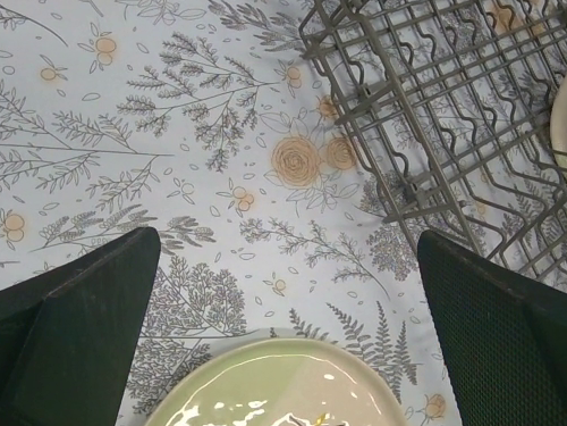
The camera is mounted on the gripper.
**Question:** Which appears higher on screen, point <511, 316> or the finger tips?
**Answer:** The finger tips.

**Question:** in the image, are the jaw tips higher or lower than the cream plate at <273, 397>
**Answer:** Higher.

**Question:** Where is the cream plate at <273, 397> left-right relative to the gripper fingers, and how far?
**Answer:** Left: 0.9 cm.

